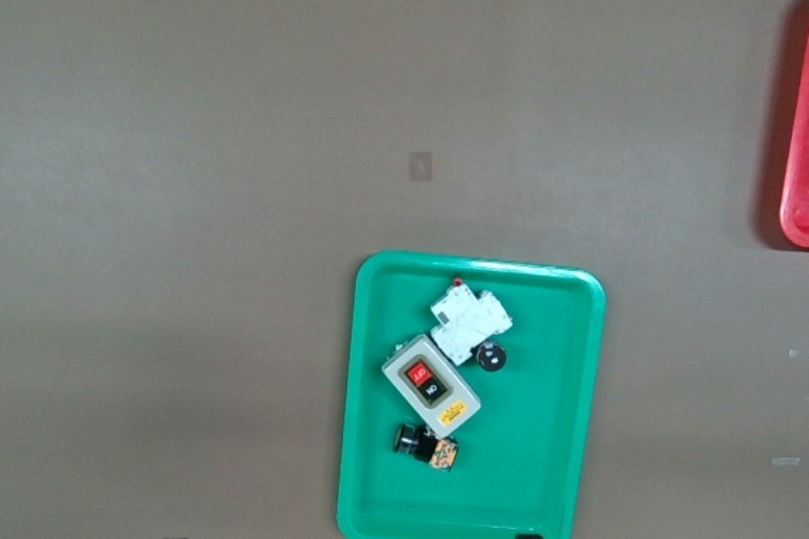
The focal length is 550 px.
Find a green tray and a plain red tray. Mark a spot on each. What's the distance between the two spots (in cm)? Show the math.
Green tray: at (513, 481), depth ≈ 62.8 cm
Plain red tray: at (806, 199), depth ≈ 57.8 cm
Offset in the image plane ≈ 43.6 cm
Depth offset = 62.8 − 57.8 = 5.0 cm
Total distance = √(offset in the image plane² + depth offset²) = √(43.6² + 5.0²) = 43.9 cm
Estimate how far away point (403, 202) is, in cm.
58.1
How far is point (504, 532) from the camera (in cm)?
63.4
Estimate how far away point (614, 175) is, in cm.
57.6
